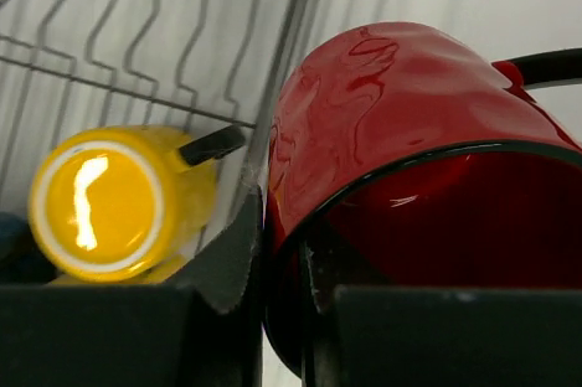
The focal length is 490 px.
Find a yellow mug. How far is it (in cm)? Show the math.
Pixel: (120, 194)
Edges: (137, 127), (137, 275)
Apparent size = 275 - 127 = 148 px
Physical size ~ 7.9 cm
Depth = focal length * physical size / apparent size = 490 * 7.9 / 148 = 26.2 cm
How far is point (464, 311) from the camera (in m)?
0.03
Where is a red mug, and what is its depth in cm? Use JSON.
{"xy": [412, 146], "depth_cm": 9.6}
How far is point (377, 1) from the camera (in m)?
0.36
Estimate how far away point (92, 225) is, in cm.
25.5
